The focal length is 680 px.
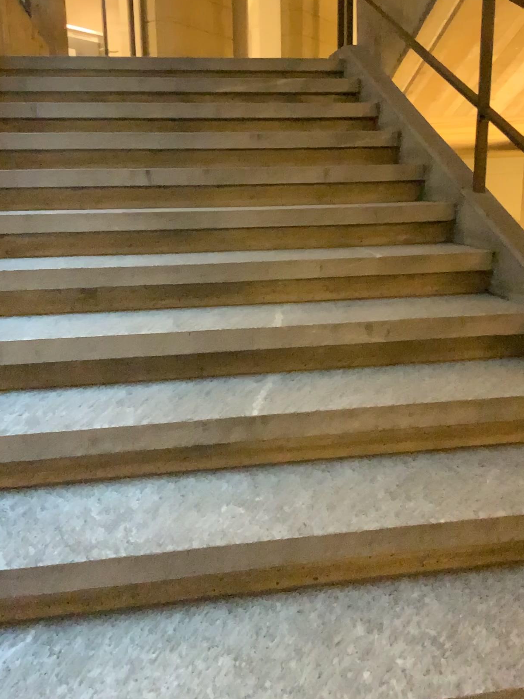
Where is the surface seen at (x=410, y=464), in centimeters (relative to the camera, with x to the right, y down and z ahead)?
(38, 30, 177)

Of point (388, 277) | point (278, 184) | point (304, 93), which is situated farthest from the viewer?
point (304, 93)

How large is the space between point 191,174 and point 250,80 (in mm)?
1263

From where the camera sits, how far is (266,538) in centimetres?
143

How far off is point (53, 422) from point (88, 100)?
230 cm

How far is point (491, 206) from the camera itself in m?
2.47

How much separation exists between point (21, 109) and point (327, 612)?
2784 millimetres

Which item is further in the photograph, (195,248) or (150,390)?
(195,248)

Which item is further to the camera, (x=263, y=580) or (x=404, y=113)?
(x=404, y=113)

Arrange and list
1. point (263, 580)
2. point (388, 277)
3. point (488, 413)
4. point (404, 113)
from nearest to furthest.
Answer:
point (263, 580), point (488, 413), point (388, 277), point (404, 113)

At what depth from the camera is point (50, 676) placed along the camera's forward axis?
1.25 metres

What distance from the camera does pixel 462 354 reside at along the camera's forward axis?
212cm

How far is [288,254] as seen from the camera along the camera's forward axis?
247cm

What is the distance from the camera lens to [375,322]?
2.08 metres

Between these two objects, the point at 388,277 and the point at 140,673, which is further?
the point at 388,277

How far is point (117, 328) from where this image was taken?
1.96 meters

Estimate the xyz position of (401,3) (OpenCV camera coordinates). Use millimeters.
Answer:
(743, -1843, 3598)

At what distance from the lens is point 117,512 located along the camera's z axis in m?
1.53

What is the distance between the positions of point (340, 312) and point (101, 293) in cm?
78

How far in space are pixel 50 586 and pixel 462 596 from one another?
33.9 inches

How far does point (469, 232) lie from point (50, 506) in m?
1.78

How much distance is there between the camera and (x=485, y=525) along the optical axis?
4.94ft

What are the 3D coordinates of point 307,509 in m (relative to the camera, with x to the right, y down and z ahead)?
(0.10, 0.36, 1.53)
